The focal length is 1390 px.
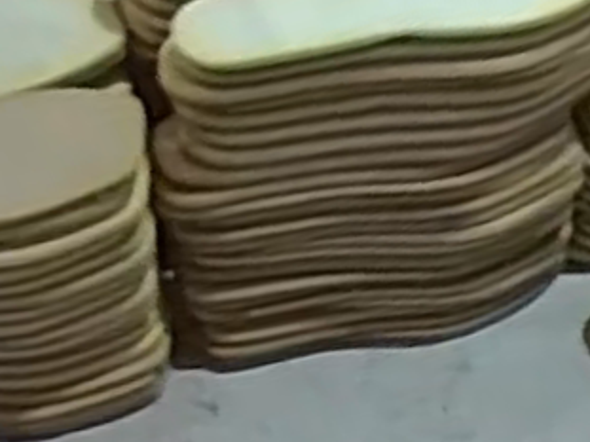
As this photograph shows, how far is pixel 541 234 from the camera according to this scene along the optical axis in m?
0.835

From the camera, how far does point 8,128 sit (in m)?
0.705

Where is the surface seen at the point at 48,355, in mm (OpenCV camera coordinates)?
(-132, 72, 736)

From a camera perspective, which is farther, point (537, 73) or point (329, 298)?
point (329, 298)

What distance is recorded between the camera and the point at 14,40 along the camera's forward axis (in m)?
0.738

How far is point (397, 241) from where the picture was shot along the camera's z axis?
0.794 meters

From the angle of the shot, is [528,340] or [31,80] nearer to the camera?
[31,80]

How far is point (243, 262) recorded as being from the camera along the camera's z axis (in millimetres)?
781

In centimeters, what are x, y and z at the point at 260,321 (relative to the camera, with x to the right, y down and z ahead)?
(-2.0, 5.9, 81.8)

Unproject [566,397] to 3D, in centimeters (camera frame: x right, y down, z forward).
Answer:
(16.4, 10.7, 83.7)

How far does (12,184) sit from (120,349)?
0.120 meters

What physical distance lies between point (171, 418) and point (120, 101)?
19.8 centimetres

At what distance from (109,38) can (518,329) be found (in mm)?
320

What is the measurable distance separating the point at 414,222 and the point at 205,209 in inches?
4.85

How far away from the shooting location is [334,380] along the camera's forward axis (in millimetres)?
830

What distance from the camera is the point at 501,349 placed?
2.843 feet

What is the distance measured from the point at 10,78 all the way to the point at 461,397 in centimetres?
32.4

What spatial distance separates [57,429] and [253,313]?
132 mm

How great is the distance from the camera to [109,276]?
0.714 meters

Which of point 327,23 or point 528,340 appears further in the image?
point 528,340

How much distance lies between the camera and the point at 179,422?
80.0 centimetres
